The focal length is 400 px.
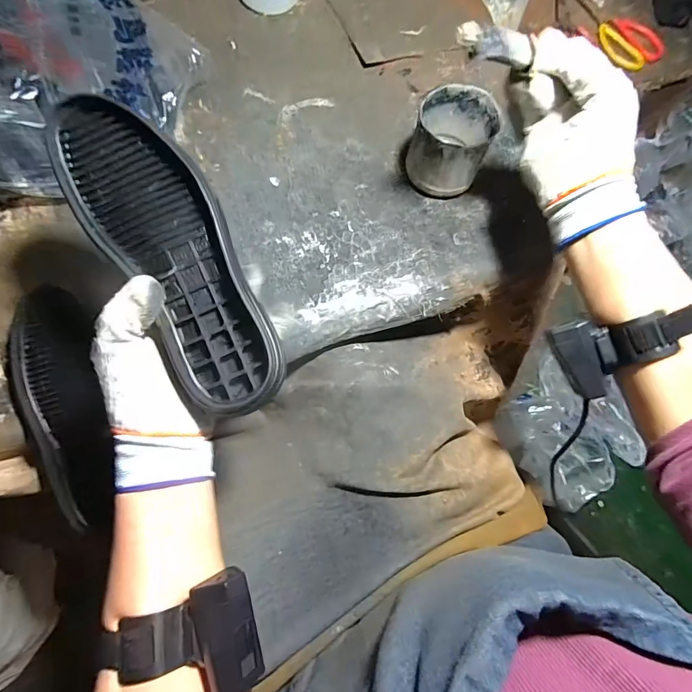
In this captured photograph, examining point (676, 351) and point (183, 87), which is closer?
point (676, 351)

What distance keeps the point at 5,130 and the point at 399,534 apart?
1.984ft

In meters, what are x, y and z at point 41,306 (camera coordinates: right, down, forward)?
(-0.318, -0.040, 0.433)

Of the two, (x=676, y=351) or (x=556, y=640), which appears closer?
(x=556, y=640)

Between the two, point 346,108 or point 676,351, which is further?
point 346,108

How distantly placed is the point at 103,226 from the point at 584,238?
397mm

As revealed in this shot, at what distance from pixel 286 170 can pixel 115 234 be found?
27.1 cm

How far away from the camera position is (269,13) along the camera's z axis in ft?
2.023

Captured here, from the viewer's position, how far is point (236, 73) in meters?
0.579

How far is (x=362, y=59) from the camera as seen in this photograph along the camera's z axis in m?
0.583

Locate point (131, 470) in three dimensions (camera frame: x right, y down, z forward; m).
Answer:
(-0.157, 0.092, 0.299)

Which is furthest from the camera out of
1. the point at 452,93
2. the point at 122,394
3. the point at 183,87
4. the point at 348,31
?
the point at 348,31

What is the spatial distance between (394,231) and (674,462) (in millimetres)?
365

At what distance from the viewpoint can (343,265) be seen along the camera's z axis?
48.9 centimetres

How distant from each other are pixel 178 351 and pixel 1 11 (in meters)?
0.474

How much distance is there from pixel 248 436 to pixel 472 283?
0.343m

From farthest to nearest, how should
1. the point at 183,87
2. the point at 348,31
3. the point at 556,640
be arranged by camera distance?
the point at 348,31 > the point at 183,87 > the point at 556,640

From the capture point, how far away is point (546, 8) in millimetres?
683

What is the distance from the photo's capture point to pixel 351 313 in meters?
0.474

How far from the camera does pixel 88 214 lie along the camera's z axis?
0.327m

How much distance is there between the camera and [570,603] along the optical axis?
0.667ft

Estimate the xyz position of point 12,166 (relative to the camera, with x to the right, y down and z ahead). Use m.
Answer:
(-0.360, -0.193, 0.452)

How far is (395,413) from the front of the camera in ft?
1.556
